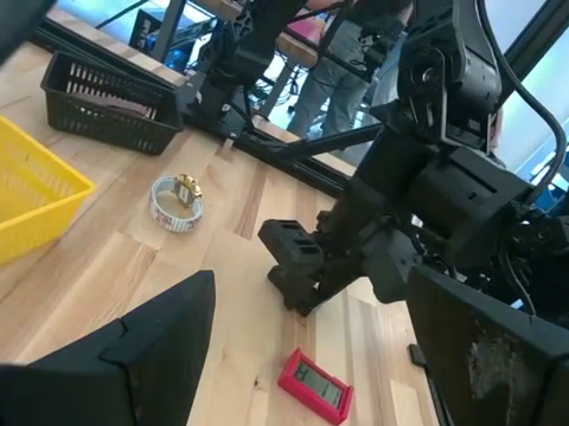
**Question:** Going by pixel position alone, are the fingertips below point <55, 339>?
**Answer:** no

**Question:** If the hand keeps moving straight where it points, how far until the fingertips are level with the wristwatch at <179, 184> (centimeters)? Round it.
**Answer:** 32

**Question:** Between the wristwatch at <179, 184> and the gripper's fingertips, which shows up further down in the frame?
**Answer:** the gripper's fingertips

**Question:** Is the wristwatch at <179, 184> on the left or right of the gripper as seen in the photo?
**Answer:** left

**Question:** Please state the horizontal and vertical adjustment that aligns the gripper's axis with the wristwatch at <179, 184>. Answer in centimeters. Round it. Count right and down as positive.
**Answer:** (-13, 6)

